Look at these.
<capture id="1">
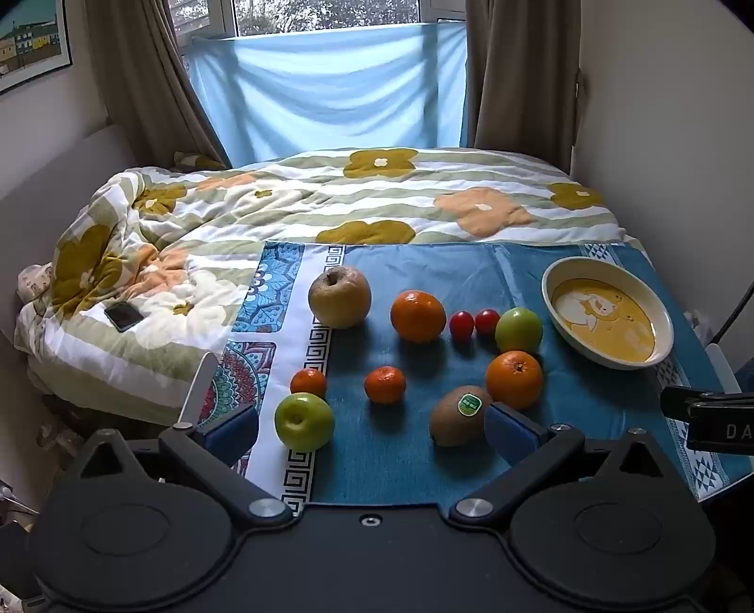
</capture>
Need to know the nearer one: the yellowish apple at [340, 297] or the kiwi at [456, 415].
the kiwi
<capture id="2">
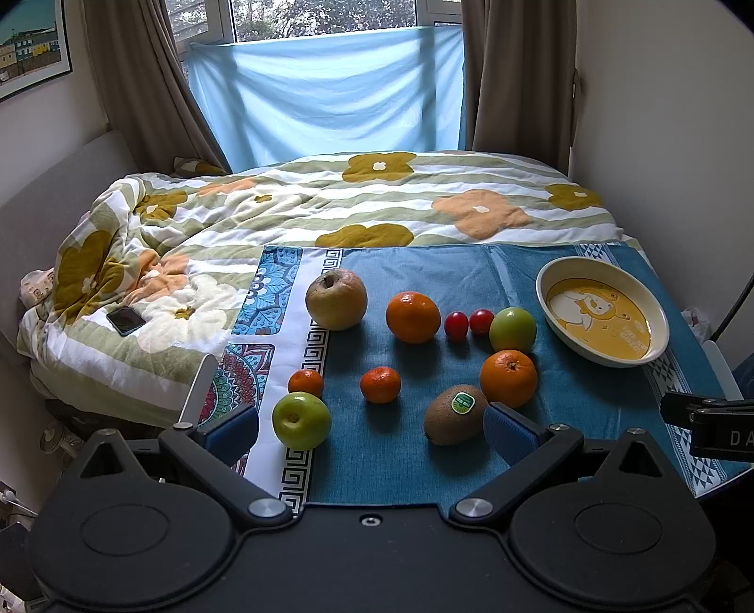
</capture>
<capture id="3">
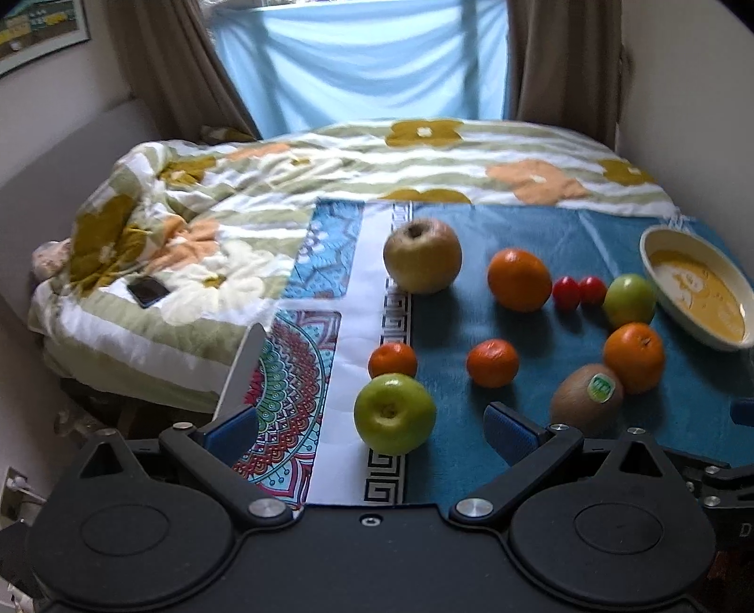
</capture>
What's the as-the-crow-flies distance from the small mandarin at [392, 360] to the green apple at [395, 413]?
53 millimetres
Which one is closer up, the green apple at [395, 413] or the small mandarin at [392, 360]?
the green apple
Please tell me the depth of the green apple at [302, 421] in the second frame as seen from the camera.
294 millimetres
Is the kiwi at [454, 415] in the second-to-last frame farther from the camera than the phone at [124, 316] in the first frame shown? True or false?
false
